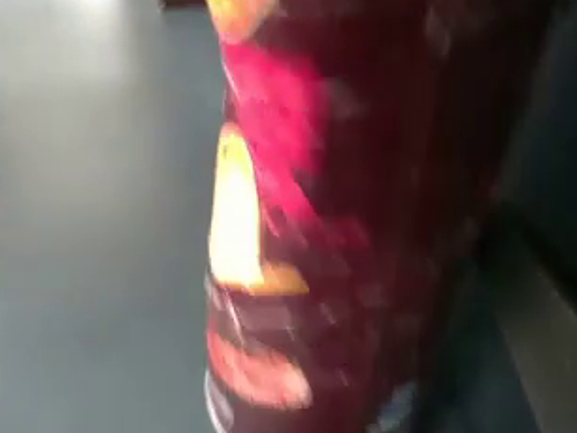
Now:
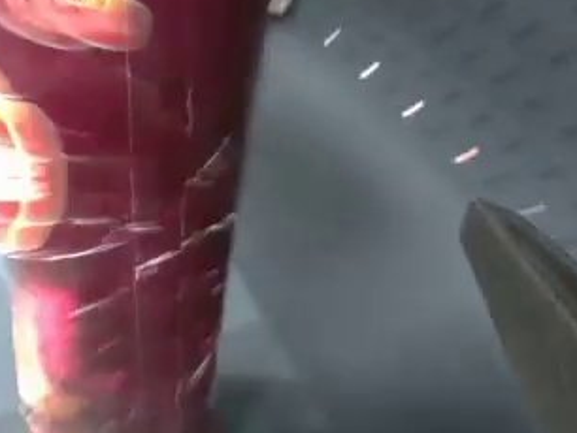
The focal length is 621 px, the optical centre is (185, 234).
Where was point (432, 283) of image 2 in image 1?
hidden
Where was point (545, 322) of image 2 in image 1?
on the gripper
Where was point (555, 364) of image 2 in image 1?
on the gripper
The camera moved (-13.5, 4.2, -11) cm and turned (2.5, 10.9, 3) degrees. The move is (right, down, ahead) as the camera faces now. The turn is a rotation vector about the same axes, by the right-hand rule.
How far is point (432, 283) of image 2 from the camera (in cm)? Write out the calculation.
In image 1: hidden, so can't triangulate
Estimated depth ≈ 31.7 cm
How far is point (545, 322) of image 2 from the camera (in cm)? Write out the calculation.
In image 1: it moves with the camera, so can't triangulate
Estimated depth ≈ 9.5 cm
